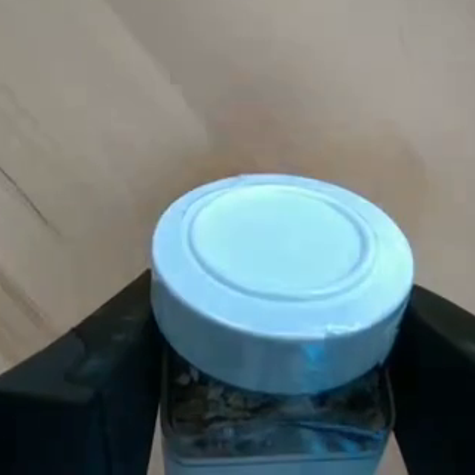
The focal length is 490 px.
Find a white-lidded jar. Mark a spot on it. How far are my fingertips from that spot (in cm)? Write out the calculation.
Where the fingertips would meet: at (272, 291), depth ≈ 10.9 cm
White-lidded jar: at (283, 258), depth ≈ 8.1 cm
Forward = object depth - fingertip depth = 8.1 - 10.9 = -2.8 cm
Right of the fingertips ≈ -0.1 cm
Down from the fingertips ≈ -1.0 cm
Straight-line distance = √(forward² + right² + down²) = √((-2.8)² + (-0.1)² + (-1.0)²) = 3.0 cm
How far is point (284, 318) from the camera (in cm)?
7.3
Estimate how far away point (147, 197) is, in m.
0.170
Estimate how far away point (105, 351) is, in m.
0.067
